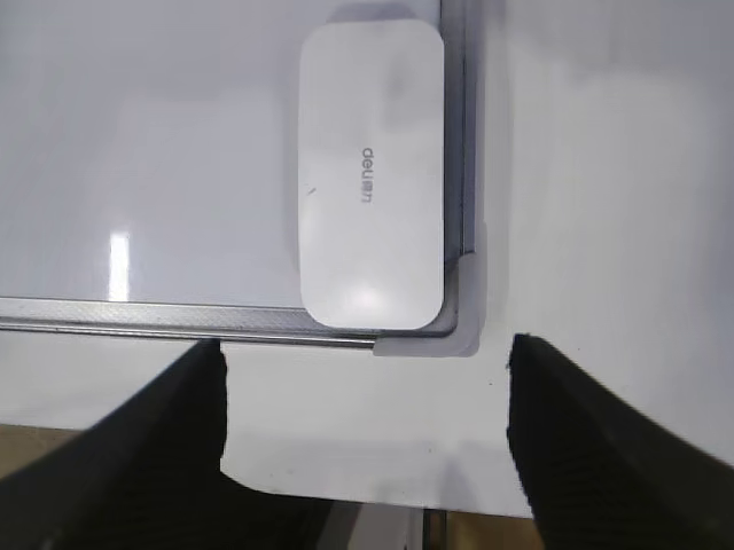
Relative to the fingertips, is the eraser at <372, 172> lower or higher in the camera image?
Higher.
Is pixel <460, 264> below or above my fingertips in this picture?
Above.
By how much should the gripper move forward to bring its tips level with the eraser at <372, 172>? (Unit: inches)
About 5 in.
